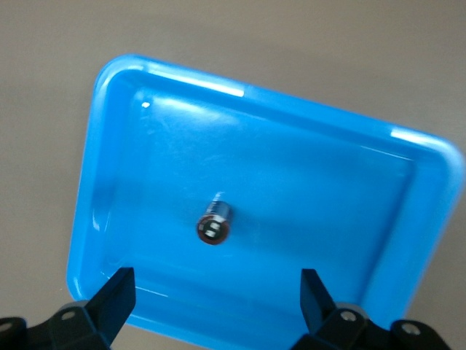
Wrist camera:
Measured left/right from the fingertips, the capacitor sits 0.008m to the left.
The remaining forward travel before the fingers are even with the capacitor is 0.089m.
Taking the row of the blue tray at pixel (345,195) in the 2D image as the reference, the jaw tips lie below it.
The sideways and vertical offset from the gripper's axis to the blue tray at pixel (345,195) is 0.120m to the right and 0.035m up.
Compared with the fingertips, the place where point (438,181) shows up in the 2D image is higher.
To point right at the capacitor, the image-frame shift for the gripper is up.
